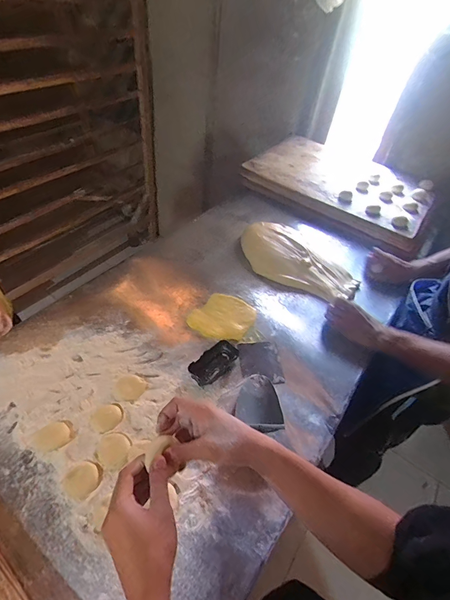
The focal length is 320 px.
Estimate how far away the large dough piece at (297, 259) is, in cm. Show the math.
Endpoints: (242, 233), (357, 291)
Real size ≈ 35.8 cm
Size in the image = √((357 - 242)² + (291 - 233)²) = 129 px
Depth = focal length · real size / size in the image = 320 · 35.8 / 129 = 88.8 cm
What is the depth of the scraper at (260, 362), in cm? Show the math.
Endpoints: (239, 363), (280, 363)
Real size ≈ 8.7 cm
Size in the image = 280 - 239 = 41 px
Depth = focal length · real size / size in the image = 320 · 8.7 / 41 = 67.9 cm
